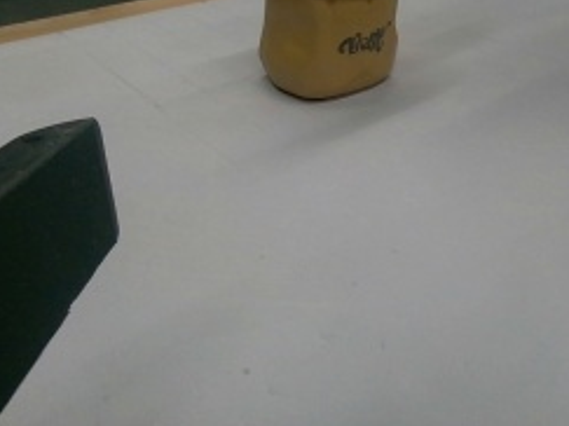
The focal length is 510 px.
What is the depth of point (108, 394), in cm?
14.5
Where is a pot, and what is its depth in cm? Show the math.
Pixel: (331, 26)
Edges: (264, 13), (395, 21)
Span in the image = √((395 − 264)² + (21 − 13)²) = 131 px
Real span ≈ 7.5 cm
Distance from the camera = focal length × real span / span in the image = 510 × 7.5 / 131 = 29.2 cm
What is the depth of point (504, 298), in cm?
18.0
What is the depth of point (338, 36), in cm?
27.5
